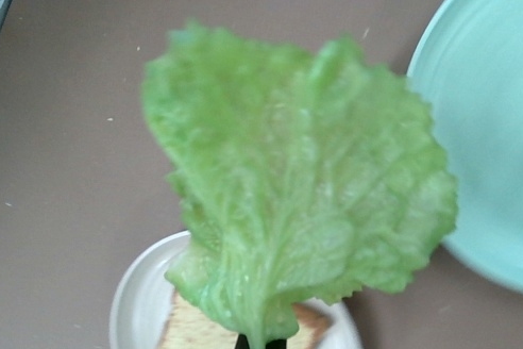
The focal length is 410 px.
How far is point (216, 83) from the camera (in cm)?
16.2
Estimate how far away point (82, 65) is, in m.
0.325
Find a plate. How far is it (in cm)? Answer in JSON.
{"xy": [519, 65], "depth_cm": 23.4}
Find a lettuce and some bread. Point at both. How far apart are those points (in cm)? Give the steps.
Lettuce: pixel (311, 180), depth: about 16.2 cm
Bread: pixel (196, 345), depth: about 29.0 cm
Difference in the image plane: about 13.2 cm
Depth difference = 29.0 - 16.2 = 12.8 cm
Straight-line distance = sqrt(difference in the image plane^2 + depth difference^2) = sqrt(13.2^2 + 12.8^2) = 18.4 cm
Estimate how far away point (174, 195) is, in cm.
32.1
